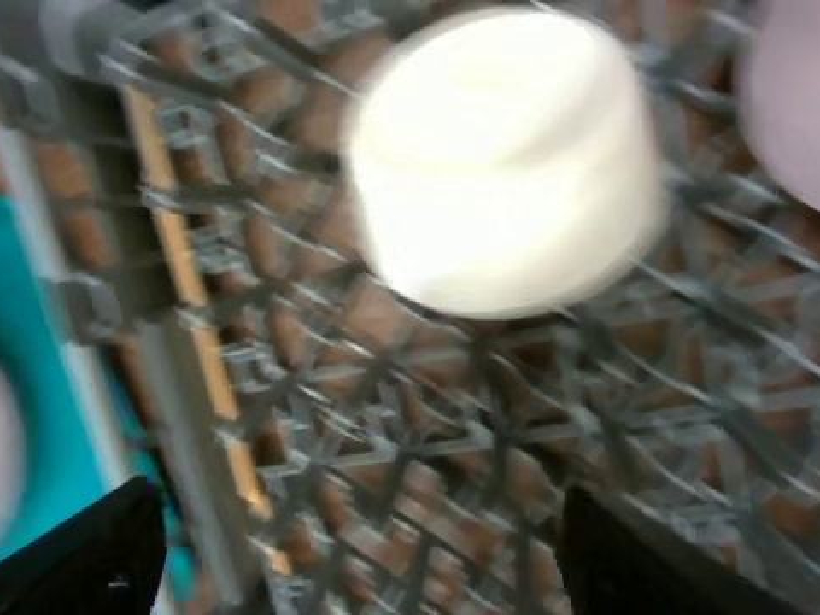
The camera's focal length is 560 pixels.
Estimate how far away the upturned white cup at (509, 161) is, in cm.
18.5
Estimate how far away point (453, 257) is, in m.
0.19
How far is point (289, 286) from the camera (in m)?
0.32
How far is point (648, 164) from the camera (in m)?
0.18
